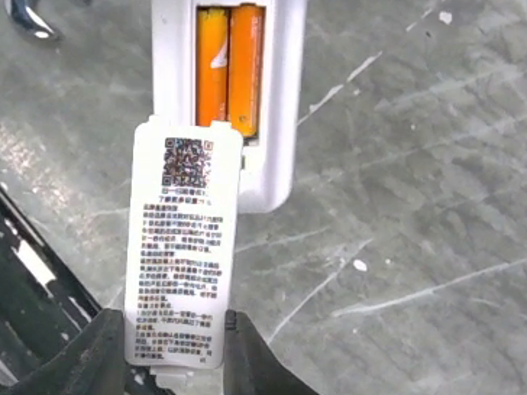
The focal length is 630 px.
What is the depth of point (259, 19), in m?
0.193
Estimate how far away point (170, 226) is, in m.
0.145
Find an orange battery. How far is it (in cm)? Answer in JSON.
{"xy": [246, 31], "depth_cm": 19.4}
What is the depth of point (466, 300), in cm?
35.3
